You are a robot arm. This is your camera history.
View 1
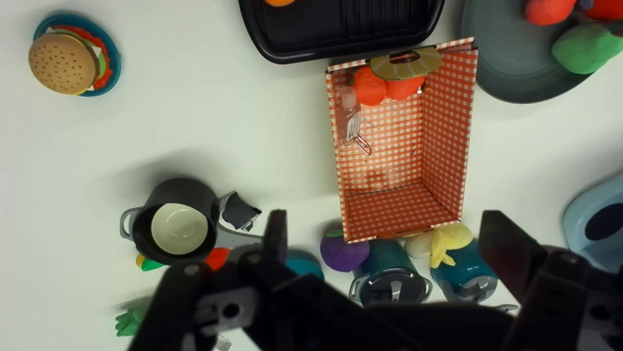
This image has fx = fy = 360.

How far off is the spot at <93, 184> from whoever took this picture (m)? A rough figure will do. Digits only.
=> 0.53
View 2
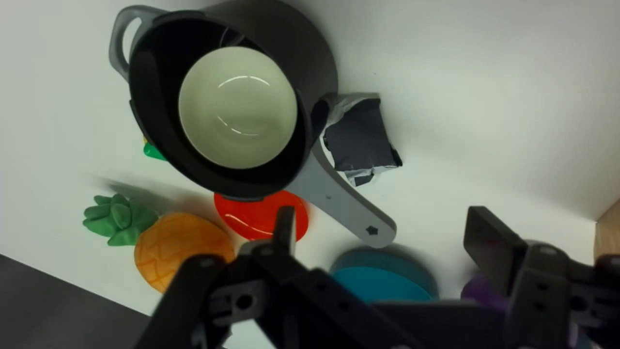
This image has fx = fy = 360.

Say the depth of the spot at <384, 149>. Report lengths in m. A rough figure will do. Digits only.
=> 0.26
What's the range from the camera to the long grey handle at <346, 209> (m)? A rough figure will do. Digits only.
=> 0.22
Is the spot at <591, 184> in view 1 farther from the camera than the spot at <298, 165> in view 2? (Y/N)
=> Y
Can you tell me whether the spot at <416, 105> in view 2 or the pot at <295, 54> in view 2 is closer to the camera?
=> pot at <295, 54> in view 2
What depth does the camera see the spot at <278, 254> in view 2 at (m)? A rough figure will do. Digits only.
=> 0.12
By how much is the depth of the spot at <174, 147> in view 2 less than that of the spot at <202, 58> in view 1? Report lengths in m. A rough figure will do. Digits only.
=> 0.23
